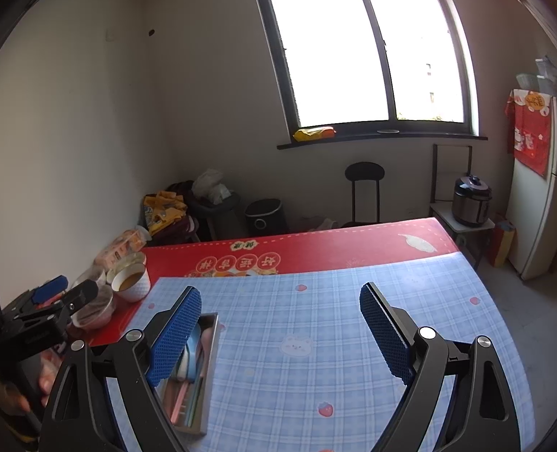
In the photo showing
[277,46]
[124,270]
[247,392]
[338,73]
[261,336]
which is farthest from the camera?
[338,73]

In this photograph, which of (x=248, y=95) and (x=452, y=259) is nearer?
(x=452, y=259)

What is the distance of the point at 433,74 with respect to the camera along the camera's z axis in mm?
1023

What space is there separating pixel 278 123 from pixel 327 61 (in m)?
0.555

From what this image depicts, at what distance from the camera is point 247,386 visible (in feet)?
1.099

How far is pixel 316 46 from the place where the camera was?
3.549ft

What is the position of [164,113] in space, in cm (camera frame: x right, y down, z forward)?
(-80.0, -79.1, 127.7)

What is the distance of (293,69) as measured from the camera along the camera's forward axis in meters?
1.188

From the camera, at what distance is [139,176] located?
111.5 centimetres

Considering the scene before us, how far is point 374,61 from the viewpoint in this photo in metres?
1.074

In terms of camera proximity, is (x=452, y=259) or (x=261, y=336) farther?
(x=452, y=259)

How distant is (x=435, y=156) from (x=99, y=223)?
198.8 cm

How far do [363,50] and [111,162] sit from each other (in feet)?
5.416

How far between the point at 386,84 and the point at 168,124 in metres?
1.511

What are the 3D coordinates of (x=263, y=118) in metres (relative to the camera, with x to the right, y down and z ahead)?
(-0.089, -0.658, 1.253)

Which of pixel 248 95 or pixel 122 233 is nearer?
pixel 122 233

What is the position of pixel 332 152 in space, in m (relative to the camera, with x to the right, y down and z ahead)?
(0.331, -0.449, 1.287)

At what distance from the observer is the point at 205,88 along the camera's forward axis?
1.185 m

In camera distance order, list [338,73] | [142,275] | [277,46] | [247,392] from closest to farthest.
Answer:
[247,392]
[142,275]
[277,46]
[338,73]

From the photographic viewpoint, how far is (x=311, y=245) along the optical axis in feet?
2.286

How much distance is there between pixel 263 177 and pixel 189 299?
53.81 inches

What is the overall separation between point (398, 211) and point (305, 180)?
69.7 centimetres

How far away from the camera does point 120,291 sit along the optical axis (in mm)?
542
